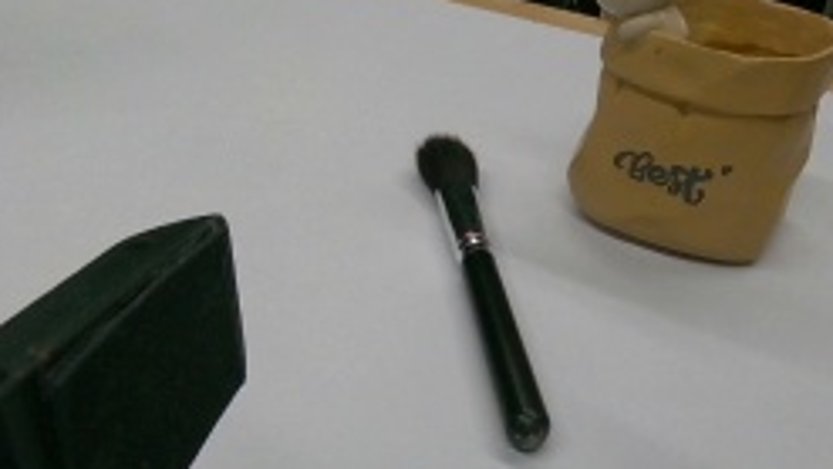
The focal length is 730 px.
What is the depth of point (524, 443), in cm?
18.2
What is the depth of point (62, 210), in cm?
26.6
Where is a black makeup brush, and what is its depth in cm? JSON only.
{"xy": [480, 295], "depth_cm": 22.1}
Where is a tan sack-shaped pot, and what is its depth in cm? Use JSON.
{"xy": [699, 123], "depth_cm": 23.1}
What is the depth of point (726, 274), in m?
0.256
